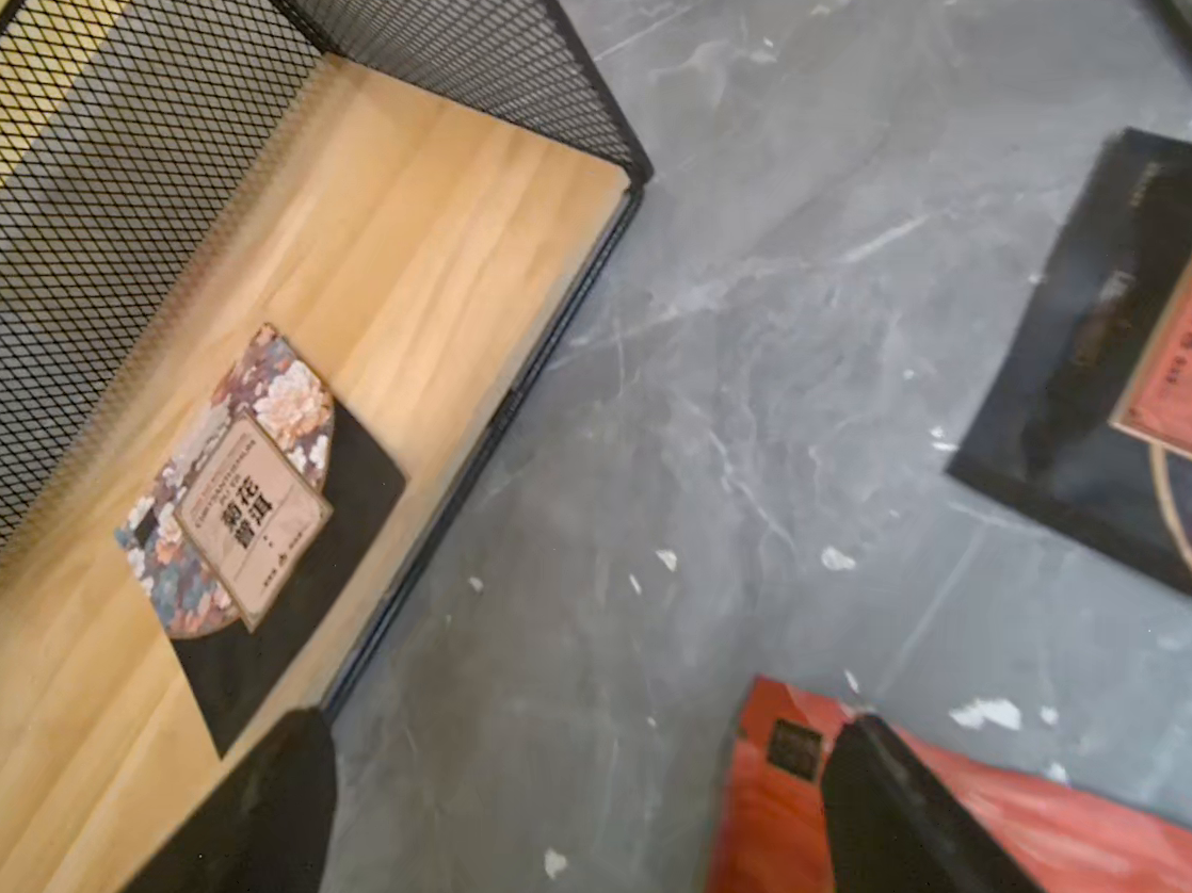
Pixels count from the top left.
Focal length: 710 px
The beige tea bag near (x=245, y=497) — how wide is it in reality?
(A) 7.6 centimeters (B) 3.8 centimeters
B

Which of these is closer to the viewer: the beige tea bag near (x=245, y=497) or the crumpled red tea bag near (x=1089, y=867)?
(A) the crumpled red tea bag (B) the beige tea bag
A

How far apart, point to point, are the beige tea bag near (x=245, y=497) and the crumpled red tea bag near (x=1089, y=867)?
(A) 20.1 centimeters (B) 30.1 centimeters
A

